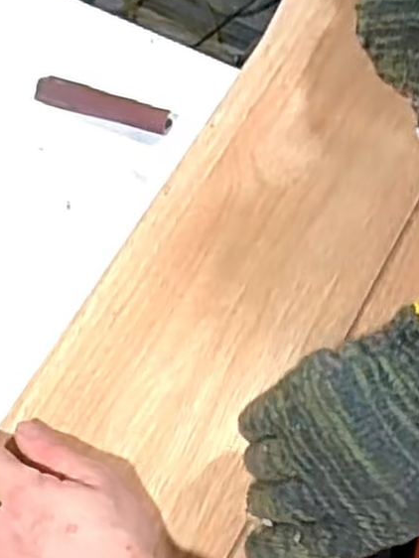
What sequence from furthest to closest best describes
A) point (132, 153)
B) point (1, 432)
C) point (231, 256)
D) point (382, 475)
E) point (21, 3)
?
point (21, 3), point (132, 153), point (231, 256), point (1, 432), point (382, 475)

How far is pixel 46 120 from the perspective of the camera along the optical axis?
2.074 feet

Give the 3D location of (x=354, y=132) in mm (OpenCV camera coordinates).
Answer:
(97, -97, 555)

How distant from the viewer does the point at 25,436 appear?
427mm

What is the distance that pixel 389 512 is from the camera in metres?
0.342

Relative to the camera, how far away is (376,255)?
0.505 meters

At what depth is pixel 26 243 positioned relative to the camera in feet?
1.911

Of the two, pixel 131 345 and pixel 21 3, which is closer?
pixel 131 345

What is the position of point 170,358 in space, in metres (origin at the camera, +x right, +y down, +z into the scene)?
(-0.024, 0.048, 0.470)

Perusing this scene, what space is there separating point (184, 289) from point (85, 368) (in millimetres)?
80

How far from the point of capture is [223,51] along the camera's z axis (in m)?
1.773

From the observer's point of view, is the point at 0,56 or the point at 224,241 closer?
the point at 224,241

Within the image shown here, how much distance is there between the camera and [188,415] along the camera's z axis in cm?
45.2

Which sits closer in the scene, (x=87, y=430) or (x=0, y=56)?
(x=87, y=430)

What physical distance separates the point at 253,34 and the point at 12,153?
4.192ft

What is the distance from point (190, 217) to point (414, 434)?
22.5 cm

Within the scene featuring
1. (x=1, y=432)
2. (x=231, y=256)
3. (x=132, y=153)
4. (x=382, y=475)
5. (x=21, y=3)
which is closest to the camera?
(x=382, y=475)

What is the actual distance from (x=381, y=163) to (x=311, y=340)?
139mm

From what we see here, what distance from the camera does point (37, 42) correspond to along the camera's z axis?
0.655 meters

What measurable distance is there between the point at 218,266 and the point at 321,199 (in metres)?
0.084

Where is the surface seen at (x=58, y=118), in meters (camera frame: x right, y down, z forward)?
(-0.120, -0.125, 0.632)

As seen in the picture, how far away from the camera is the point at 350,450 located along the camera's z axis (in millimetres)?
343

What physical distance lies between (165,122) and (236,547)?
34.5 centimetres
